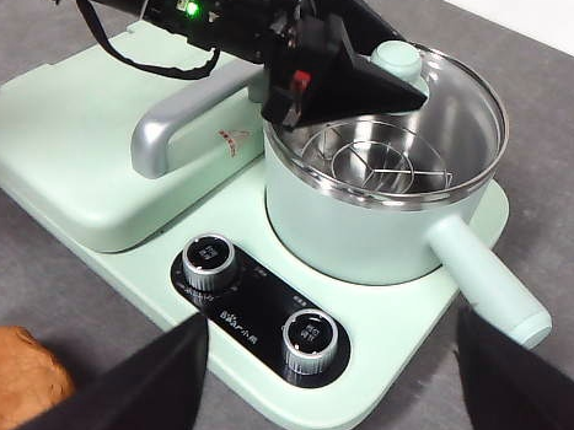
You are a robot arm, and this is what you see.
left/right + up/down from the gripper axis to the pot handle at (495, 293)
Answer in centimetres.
8.9 centimetres right, 8.7 centimetres down

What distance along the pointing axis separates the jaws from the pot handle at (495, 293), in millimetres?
159 millimetres

